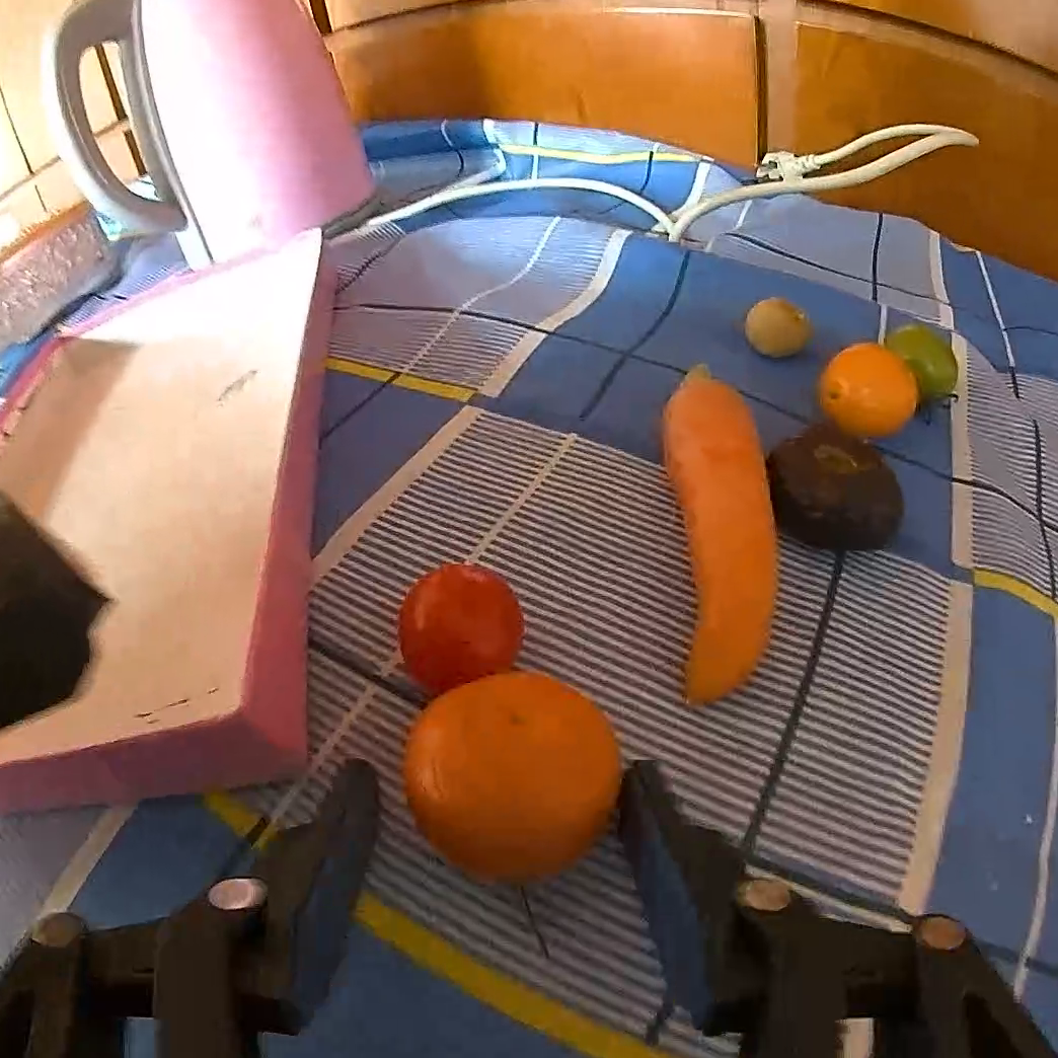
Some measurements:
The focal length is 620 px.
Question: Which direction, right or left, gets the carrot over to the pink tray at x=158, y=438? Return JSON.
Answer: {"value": "left"}

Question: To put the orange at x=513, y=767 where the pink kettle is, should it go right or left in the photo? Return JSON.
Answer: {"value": "left"}

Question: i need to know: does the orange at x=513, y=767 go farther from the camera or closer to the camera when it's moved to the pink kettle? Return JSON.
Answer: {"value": "farther"}

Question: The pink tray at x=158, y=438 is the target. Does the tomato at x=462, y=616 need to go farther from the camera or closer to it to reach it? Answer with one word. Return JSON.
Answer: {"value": "farther"}

